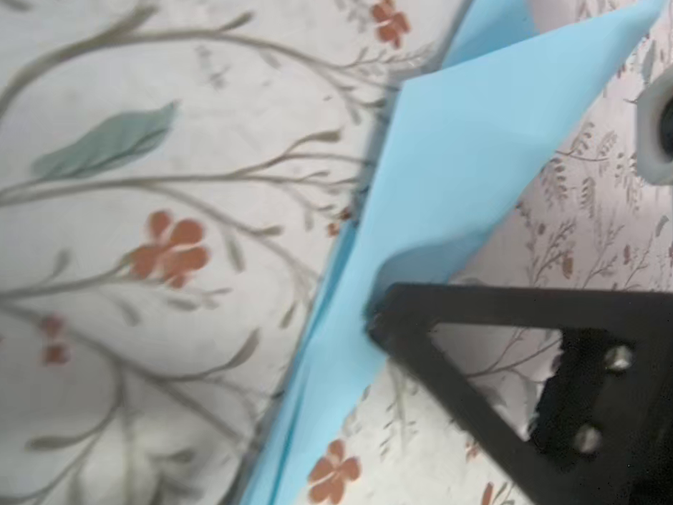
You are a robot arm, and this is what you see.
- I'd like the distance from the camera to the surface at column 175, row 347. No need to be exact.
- 0.11 meters
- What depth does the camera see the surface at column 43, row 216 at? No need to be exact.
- 0.09 meters
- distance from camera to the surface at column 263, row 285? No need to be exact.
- 0.12 meters
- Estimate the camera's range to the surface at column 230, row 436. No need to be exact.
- 0.12 meters
